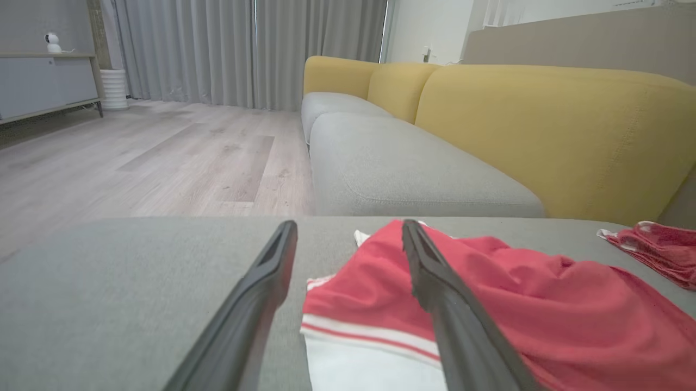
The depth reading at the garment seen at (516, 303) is 20.2 centimetres.
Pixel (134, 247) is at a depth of 29.4 centimetres.
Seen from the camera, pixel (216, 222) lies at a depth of 36.4 centimetres.
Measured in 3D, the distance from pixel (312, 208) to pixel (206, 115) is 211.2 centimetres.
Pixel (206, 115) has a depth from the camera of 262.1 centimetres.
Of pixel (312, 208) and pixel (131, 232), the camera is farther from pixel (312, 208).
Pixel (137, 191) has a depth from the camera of 115.0 centimetres.
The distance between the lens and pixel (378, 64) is 254.3 centimetres.
